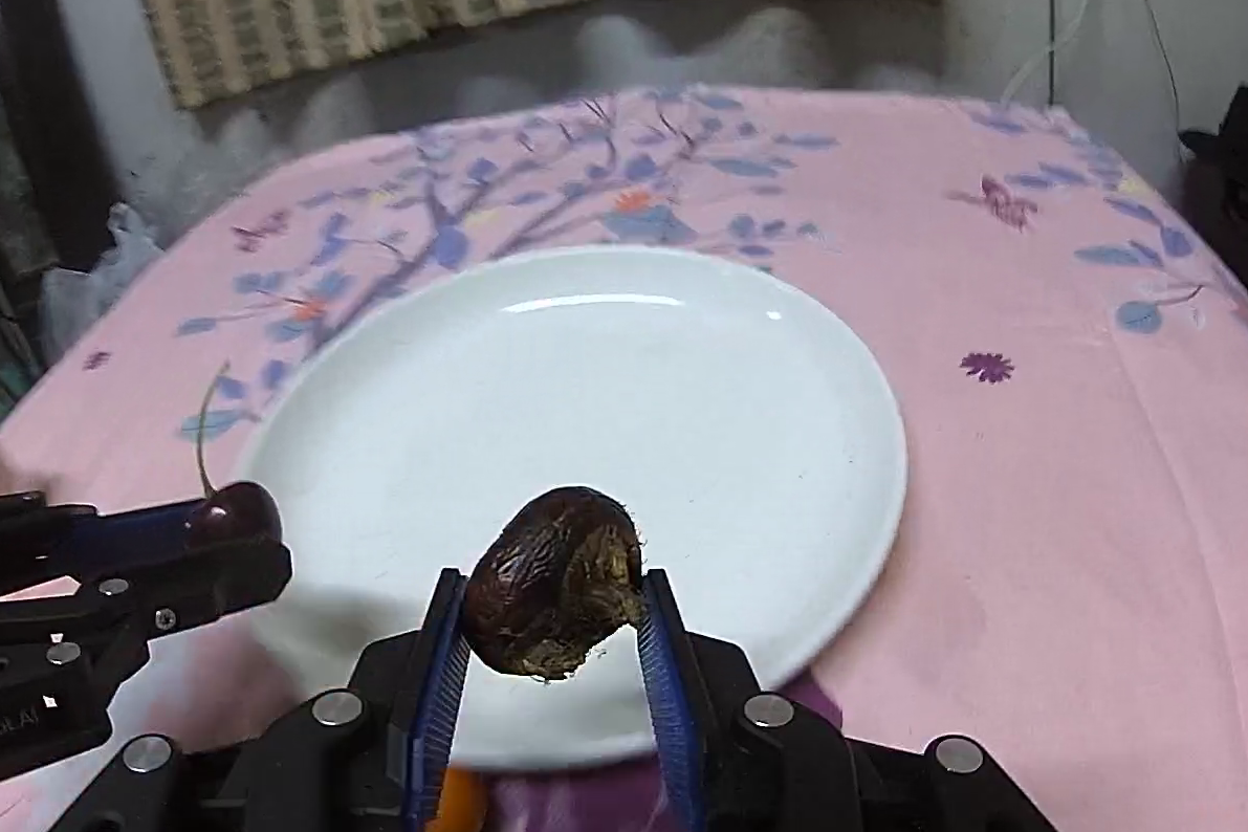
**Question:** Suppose both were swapped for identical balls at the same spots. Which ball would appear larger, the dark cherry at [239, 513] or the dark wrinkled fruit at [560, 579]?
**Answer:** the dark wrinkled fruit

**Question:** A list sorted from nearest to farthest from the camera puts the dark wrinkled fruit at [560, 579] before the dark cherry at [239, 513]. Is that order wrong or correct?
**Answer:** correct

**Question:** If the picture were rotated 90 degrees clockwise, would the dark cherry at [239, 513] appear below or above the dark wrinkled fruit at [560, 579]?
**Answer:** above

**Question:** Slicing the image top to bottom at a point between the dark wrinkled fruit at [560, 579] and the dark cherry at [239, 513], would the dark cherry at [239, 513] be in the right or left half?
**Answer:** left

